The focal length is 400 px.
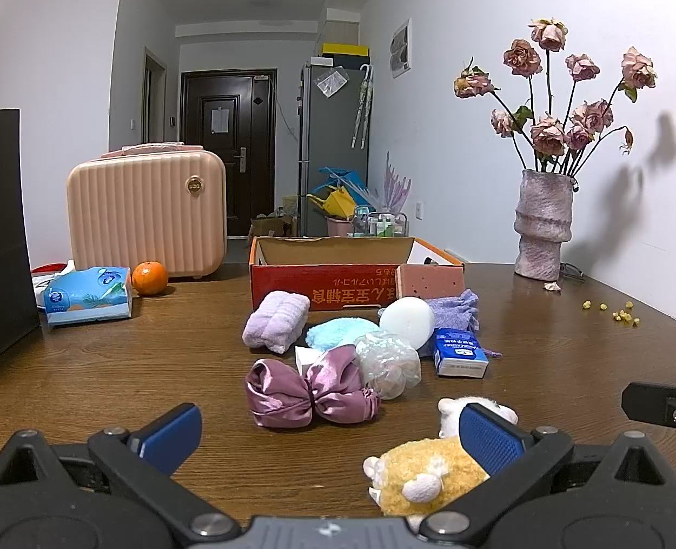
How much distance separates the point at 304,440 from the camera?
1.013 ft

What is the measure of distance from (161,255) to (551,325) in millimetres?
669

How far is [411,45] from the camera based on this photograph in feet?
6.980

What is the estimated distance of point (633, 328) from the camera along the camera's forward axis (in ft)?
1.844

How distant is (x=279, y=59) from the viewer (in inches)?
174.28

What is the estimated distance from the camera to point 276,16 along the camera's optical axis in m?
3.892

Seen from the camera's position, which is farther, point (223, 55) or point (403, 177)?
point (223, 55)

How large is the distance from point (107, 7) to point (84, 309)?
9.518ft

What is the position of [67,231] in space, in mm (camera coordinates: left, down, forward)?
(1998, -361, 2506)

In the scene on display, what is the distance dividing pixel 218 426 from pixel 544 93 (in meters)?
1.236

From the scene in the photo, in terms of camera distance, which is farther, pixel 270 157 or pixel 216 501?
pixel 270 157

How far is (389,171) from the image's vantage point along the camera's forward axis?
2715 mm

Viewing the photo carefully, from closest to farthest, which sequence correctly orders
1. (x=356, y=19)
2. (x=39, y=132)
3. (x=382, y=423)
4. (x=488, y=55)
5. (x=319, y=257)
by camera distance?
(x=382, y=423) < (x=319, y=257) < (x=488, y=55) < (x=39, y=132) < (x=356, y=19)

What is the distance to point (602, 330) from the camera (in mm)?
549

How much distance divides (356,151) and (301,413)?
3.127 metres

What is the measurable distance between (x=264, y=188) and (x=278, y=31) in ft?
6.501

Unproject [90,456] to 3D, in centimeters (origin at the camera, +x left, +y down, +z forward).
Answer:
(6.0, 4.3, 7.7)

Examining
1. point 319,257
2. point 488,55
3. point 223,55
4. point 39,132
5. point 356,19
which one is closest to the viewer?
point 319,257

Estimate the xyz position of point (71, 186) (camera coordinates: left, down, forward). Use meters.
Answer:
(0.480, -0.170, 0.607)

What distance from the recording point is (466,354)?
0.409 meters

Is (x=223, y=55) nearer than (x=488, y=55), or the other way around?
(x=488, y=55)

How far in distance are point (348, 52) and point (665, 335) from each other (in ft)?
10.705

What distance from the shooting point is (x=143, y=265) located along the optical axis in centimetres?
62.8
